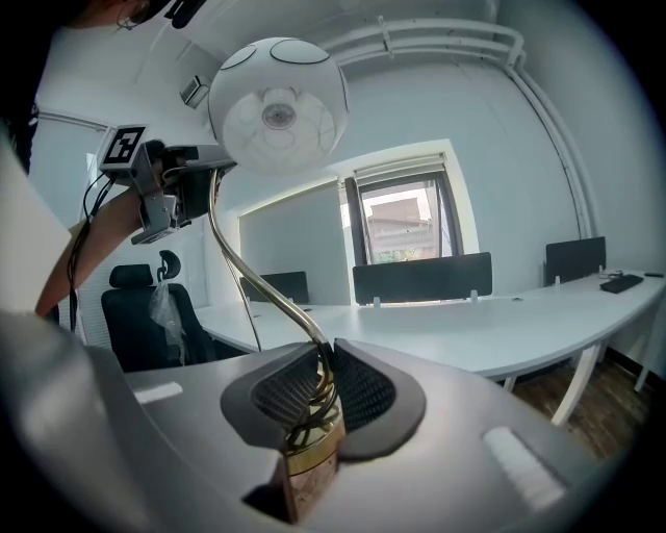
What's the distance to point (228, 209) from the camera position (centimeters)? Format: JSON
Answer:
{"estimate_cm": 151.3}
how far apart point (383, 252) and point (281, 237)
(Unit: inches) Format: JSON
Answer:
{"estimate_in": 35.6}
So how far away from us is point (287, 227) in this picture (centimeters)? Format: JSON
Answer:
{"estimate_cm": 136.4}
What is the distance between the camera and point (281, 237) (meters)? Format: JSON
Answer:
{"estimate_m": 1.394}
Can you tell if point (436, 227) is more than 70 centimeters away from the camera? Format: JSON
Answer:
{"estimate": true}
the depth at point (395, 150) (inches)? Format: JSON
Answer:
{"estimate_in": 34.8}
